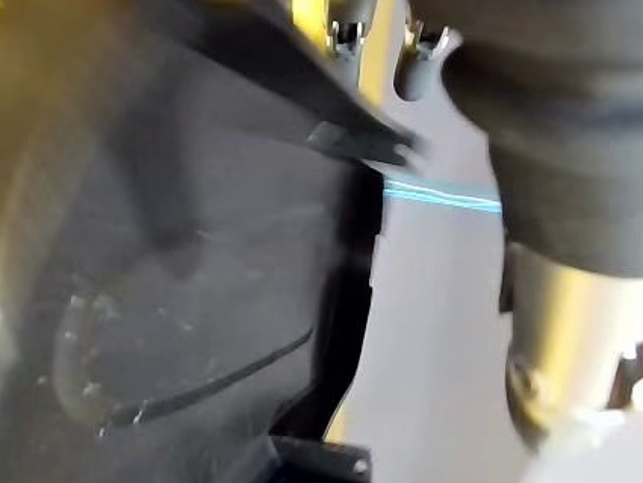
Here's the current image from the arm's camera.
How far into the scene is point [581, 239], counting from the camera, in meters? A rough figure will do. Roughly 0.06 m from the viewpoint.
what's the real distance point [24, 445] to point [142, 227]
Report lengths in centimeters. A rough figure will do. My estimate is 6 cm.
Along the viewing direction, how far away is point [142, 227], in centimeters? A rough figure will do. I'd say 13 cm.
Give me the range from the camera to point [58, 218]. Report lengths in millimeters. It's about 96 mm away.
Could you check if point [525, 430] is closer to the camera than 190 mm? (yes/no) Yes
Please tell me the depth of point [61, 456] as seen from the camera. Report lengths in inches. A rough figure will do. 4 in from the camera.
